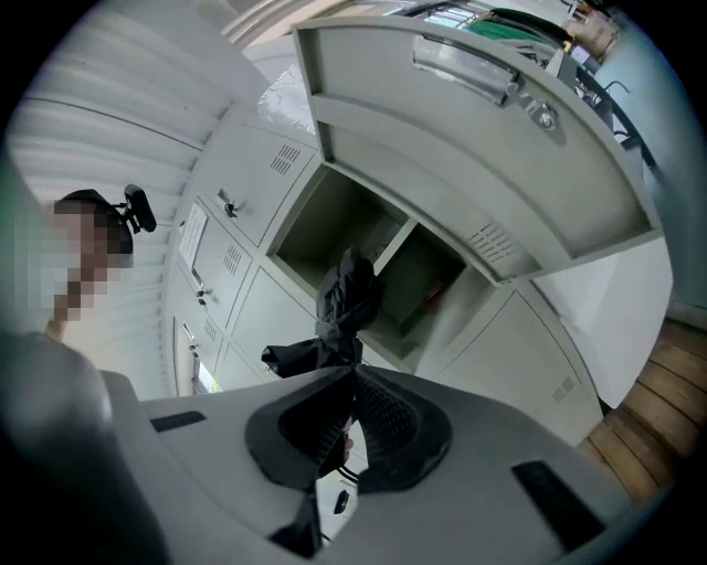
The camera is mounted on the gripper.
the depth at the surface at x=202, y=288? 45 cm.
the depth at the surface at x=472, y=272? 38 cm.
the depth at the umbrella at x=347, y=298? 20 cm.
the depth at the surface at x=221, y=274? 41 cm.
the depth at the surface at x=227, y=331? 43 cm.
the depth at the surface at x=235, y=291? 39 cm.
